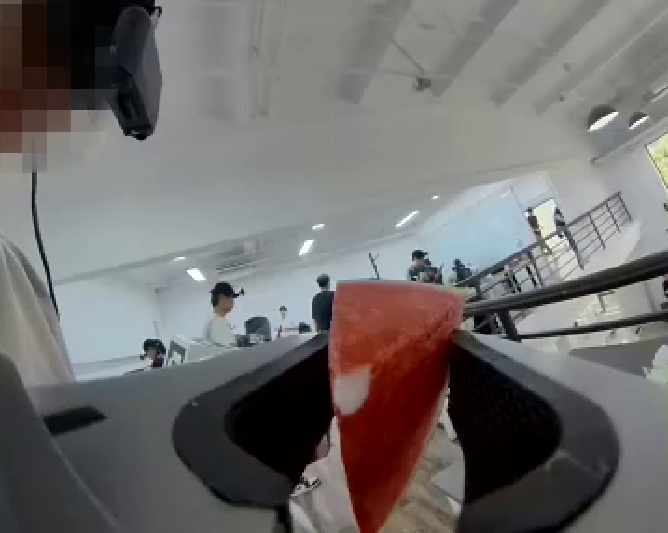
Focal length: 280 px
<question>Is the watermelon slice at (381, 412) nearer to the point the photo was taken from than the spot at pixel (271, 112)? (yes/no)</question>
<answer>yes</answer>
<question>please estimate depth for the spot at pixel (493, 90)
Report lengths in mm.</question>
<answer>3212 millimeters</answer>
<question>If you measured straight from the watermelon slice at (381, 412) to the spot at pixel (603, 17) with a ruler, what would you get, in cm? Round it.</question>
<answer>479 centimeters</answer>
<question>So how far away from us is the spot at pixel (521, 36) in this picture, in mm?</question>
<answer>2199 millimeters</answer>
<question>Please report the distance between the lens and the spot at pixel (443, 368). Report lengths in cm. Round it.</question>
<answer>9 centimeters</answer>
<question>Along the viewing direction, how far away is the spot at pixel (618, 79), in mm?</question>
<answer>2722 millimeters</answer>
